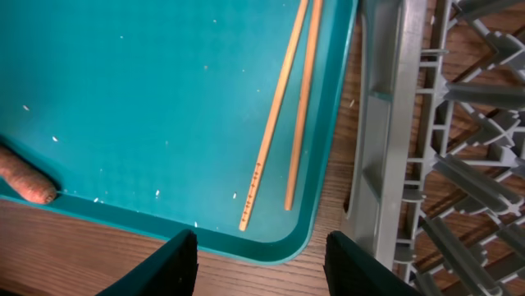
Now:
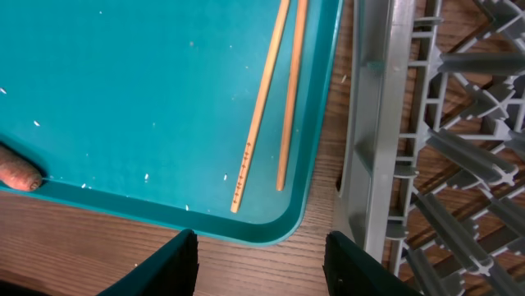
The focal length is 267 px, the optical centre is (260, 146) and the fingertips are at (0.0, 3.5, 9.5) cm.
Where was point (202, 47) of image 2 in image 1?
[215, 71]
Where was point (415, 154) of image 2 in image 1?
[422, 178]
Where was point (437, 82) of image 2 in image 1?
[443, 109]
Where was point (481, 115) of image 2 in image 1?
[488, 142]
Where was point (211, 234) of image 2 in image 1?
[218, 251]
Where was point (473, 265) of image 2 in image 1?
[482, 294]
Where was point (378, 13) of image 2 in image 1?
[386, 43]
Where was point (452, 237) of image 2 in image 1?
[459, 262]
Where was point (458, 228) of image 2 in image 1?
[465, 254]
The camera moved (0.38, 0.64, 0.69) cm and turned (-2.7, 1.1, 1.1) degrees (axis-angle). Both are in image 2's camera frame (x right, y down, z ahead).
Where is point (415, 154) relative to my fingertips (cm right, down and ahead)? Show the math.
Same point in image 1: (422, 178)
Lens distortion: small
Without the rotation = (422, 178) rotated by (2.7, -1.1, -1.1) degrees = (415, 162)
Disparity in y = 162 - 154 = 8 px, too small to triangulate
Depth ≈ 20.3 cm
Right of the camera ≈ 11.9 cm
Down from the camera ≈ 0.5 cm
Offset = (right, down, depth) - fingertips = (11.9, 0.5, 20.3) - (0.0, 3.5, 9.5) = (11.9, -3.0, 10.8) cm
Between the fingers? no
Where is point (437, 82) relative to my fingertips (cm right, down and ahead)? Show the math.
Same point in image 1: (443, 109)
Lens distortion: small
Without the rotation = (443, 109) rotated by (2.7, -1.1, -1.1) degrees = (436, 93)
Disparity in y = 93 - 82 = 11 px
Pixels from centre = 93 - 146 = -53 px
Depth = (focal length * move down - pixels from centre * move ahead) / disparity = (267 * 0.64 - (-53) * 0.69) / 11 = (170.88 - (-36.57)) / 11 = 207.45 / 11 = 18.9 cm
Right of the camera ≈ 12.7 cm
Down from the camera ≈ -4.6 cm
Offset = (right, down, depth) - fingertips = (12.7, -4.6, 18.9) - (0.0, 3.5, 9.5) = (12.7, -8.1, 9.4) cm
Between the fingers? no
